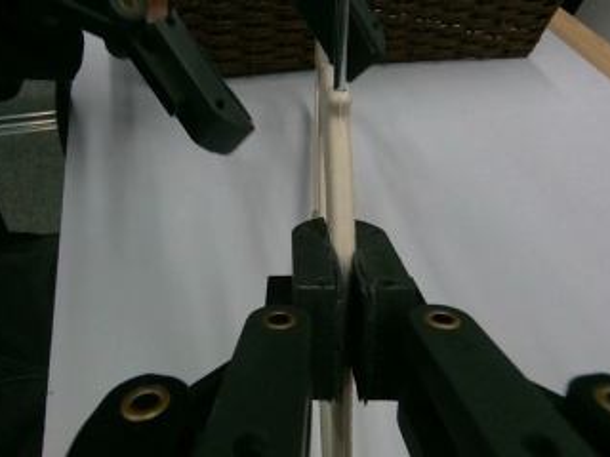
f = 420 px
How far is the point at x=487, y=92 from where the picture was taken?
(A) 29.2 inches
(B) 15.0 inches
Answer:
B
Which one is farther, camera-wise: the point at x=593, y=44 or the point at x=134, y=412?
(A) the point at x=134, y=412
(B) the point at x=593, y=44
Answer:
B
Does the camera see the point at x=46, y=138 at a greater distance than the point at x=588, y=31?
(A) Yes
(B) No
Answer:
A
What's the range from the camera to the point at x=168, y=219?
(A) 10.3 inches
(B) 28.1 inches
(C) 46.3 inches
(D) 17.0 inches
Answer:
A
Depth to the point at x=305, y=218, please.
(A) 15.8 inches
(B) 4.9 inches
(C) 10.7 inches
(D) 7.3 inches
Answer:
C
